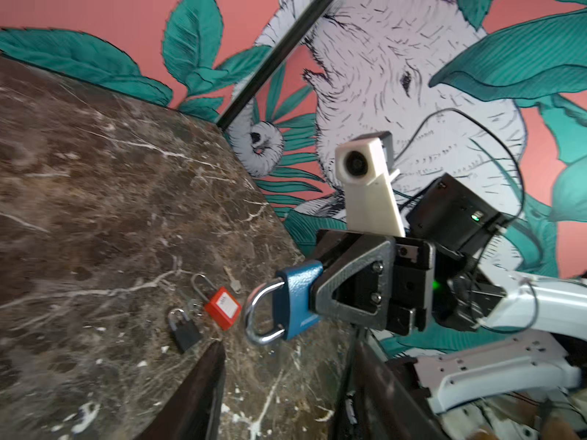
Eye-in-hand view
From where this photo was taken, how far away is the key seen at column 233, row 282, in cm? about 43.7 cm
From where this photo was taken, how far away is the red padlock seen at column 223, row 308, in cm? about 36.3 cm
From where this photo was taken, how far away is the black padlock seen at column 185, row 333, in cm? about 30.9 cm
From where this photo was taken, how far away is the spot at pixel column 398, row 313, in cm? about 18.8 cm
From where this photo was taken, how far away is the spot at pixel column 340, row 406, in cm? about 46.7 cm
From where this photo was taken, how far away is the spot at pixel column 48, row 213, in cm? about 27.3 cm
